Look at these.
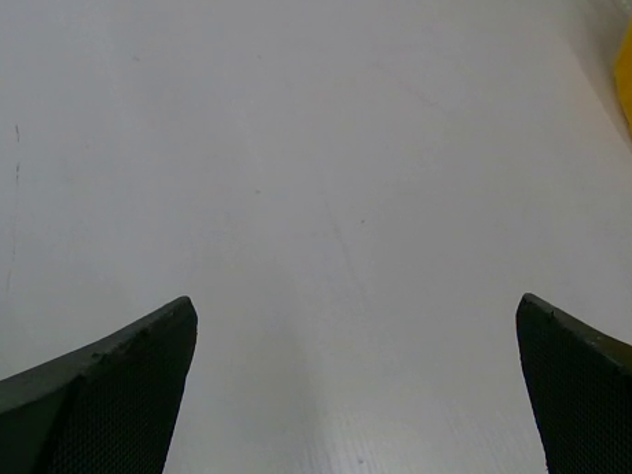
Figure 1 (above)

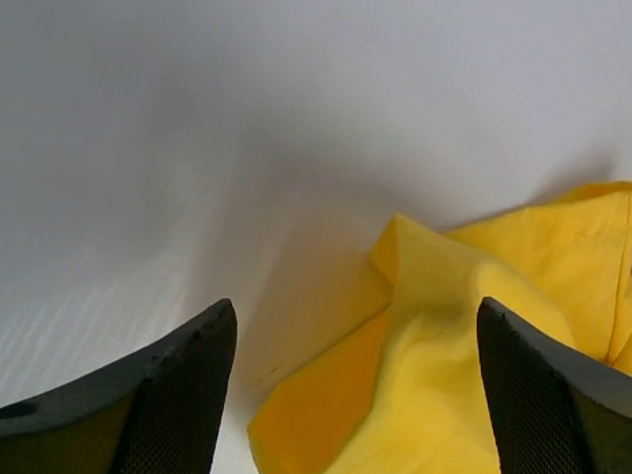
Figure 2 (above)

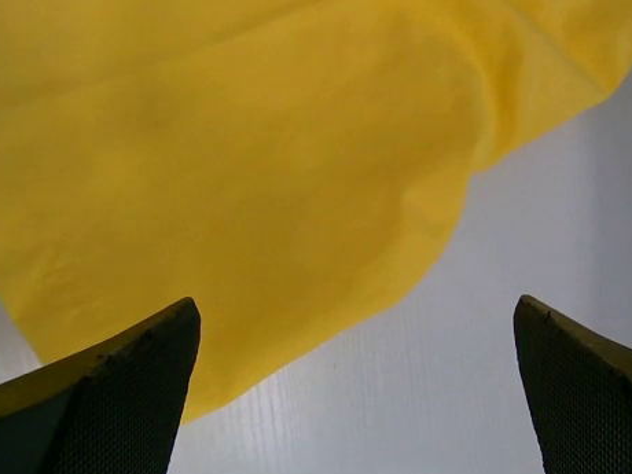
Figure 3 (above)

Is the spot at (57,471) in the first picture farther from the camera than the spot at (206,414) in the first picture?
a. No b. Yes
a

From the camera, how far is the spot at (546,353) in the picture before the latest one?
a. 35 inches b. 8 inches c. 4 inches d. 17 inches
c

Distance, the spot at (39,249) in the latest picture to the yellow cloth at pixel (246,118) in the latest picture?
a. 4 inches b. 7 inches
a

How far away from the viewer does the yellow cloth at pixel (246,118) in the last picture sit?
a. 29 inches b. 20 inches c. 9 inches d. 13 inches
c

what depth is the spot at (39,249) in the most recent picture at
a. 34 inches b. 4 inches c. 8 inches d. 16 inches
c

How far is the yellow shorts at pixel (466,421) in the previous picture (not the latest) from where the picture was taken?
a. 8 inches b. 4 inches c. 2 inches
a

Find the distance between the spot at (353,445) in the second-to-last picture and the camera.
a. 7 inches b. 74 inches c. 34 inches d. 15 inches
a

